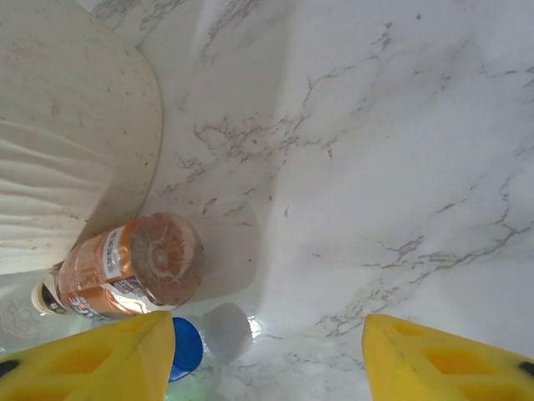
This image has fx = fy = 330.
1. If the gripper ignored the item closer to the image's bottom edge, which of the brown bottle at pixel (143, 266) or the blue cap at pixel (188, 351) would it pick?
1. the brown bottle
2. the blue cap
1.
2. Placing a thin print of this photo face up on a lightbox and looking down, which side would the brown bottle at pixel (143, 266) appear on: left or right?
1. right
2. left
2.
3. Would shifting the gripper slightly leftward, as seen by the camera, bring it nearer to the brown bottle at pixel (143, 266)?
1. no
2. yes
2.
